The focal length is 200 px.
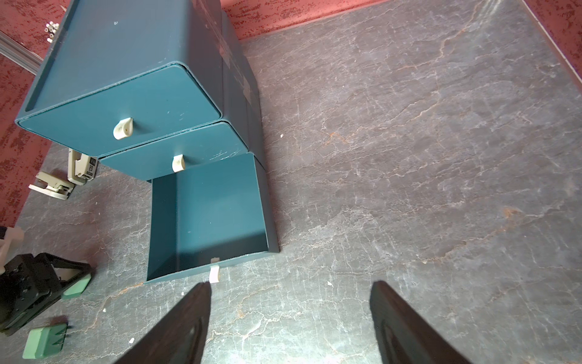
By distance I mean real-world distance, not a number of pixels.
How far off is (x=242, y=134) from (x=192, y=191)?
0.593ft

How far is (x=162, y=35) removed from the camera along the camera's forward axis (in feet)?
0.634

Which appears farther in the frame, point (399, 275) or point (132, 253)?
point (132, 253)

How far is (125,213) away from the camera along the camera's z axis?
1.364ft

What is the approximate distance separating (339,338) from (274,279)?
0.357ft

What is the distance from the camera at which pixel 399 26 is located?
0.415m

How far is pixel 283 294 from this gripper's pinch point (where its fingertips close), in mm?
227

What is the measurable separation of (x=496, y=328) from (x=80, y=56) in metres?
0.540

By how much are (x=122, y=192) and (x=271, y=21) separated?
0.514m

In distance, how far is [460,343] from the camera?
0.769ft

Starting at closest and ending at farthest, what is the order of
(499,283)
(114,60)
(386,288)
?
(386,288)
(114,60)
(499,283)

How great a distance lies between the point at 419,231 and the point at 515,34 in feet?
1.217

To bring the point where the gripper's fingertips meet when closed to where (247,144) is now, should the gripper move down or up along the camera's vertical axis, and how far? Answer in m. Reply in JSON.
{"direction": "up", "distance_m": 0.096}

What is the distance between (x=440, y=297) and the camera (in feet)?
0.831

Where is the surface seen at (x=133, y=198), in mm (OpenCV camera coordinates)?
(-322, 39, 425)

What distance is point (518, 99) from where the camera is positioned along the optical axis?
312mm

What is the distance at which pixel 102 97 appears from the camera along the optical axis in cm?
18.9

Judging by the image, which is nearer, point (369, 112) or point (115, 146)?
point (115, 146)

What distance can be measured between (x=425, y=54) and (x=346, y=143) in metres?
0.222

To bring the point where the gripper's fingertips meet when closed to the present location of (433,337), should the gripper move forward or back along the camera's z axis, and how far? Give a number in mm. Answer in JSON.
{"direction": "back", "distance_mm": 33}

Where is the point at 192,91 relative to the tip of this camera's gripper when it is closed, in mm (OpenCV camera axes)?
(-92, -129, 101)

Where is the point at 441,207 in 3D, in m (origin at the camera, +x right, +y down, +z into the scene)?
(0.217, 0.038, 0.287)

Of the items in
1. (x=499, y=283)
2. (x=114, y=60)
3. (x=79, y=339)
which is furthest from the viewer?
(x=79, y=339)

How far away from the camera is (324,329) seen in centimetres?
26.9

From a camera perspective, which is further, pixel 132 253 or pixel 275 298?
pixel 132 253

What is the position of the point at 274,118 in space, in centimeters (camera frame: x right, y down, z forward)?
(-2.6, -11.2, 41.0)

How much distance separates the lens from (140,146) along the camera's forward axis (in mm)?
254
